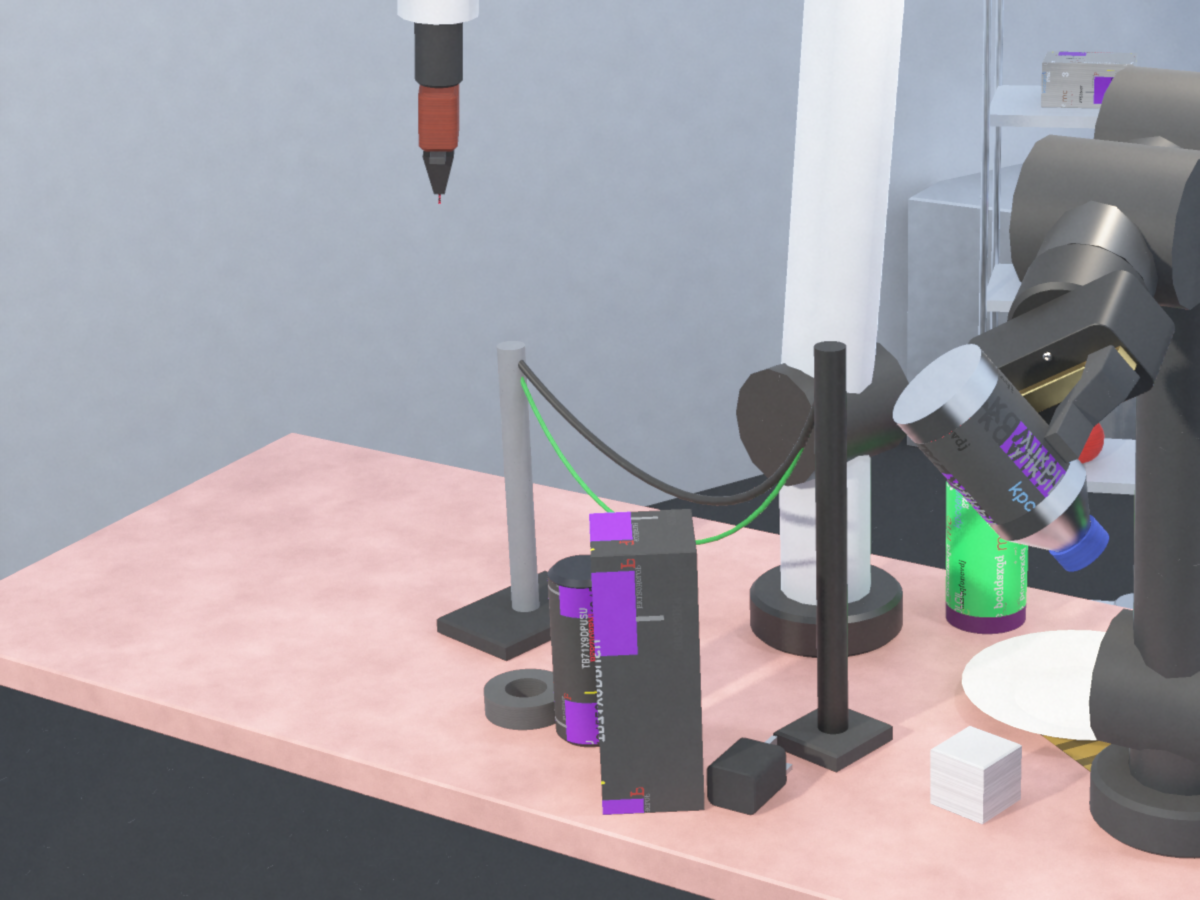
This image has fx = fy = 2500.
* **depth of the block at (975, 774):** 1.68 m.
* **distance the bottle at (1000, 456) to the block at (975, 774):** 0.44 m.
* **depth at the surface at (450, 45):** 2.16 m.
